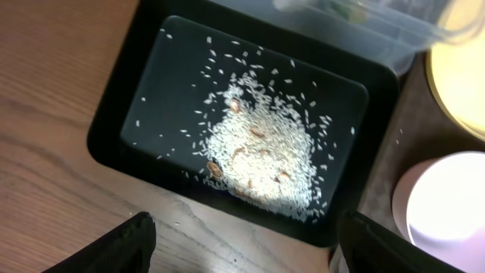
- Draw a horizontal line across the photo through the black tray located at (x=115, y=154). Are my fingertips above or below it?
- Below
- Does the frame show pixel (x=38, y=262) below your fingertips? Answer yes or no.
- Yes
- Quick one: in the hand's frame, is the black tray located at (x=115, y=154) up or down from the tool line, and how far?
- Down 6.3 centimeters
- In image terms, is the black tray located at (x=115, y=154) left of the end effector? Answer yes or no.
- Yes
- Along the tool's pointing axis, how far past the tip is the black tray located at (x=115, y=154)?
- 16.2 centimeters
